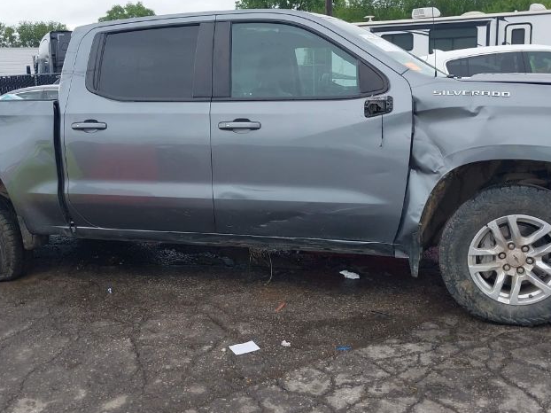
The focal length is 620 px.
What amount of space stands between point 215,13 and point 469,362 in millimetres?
2735

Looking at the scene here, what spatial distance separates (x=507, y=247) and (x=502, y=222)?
0.52 feet

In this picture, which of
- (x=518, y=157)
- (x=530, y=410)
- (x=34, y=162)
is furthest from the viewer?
(x=34, y=162)

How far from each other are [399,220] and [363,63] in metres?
0.99

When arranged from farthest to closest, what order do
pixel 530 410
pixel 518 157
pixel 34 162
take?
pixel 34 162
pixel 518 157
pixel 530 410

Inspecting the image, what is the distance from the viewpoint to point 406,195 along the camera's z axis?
382cm

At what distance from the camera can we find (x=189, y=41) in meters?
4.24

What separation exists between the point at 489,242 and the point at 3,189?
3.59m

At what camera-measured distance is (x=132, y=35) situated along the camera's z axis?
4.40 meters

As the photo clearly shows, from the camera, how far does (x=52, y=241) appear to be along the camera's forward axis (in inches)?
243

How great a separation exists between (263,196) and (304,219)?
0.99 feet

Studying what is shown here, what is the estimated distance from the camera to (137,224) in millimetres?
4421

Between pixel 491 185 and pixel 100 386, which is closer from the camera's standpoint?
pixel 100 386

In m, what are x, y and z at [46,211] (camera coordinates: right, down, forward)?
(-1.69, 0.04, 4.53)

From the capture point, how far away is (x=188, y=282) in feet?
15.8

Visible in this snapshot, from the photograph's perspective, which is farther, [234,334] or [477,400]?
[234,334]

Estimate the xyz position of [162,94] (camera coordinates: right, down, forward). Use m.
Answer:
(-0.78, -0.77, 4.23)

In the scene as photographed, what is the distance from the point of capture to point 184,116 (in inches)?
162

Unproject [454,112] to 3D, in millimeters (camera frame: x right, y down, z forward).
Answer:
(1048, -547, 3661)

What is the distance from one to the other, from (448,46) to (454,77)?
1060cm

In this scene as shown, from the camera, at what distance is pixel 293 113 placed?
12.8ft

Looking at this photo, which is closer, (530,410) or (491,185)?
(530,410)

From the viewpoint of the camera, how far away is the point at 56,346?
3756mm
